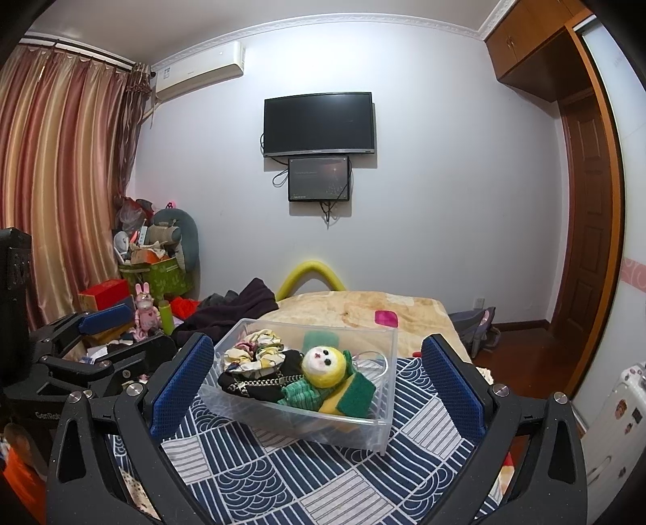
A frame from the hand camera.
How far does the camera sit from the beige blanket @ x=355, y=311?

Approximately 87.6cm

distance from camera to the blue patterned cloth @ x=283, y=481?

Approximately 19.7cm

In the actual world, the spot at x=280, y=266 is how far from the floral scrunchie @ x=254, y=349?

Approximately 147.4cm

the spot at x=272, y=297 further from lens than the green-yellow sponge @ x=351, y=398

Yes

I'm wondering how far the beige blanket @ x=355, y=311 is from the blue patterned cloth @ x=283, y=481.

Approximately 70.7cm

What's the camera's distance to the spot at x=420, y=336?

Approximately 74.1cm

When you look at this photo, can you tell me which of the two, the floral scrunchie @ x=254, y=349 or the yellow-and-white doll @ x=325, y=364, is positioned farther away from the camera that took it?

The floral scrunchie

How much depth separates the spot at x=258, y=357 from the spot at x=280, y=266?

Approximately 147.6cm

